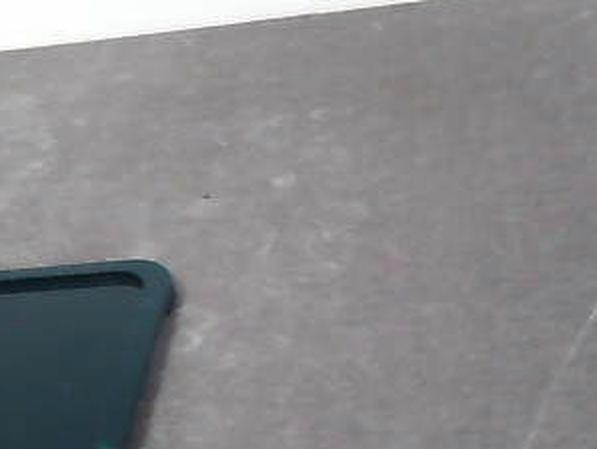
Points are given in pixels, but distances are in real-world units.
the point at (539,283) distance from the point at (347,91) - 23.1 centimetres
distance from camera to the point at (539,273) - 37.1 centimetres
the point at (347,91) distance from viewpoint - 56.1 centimetres
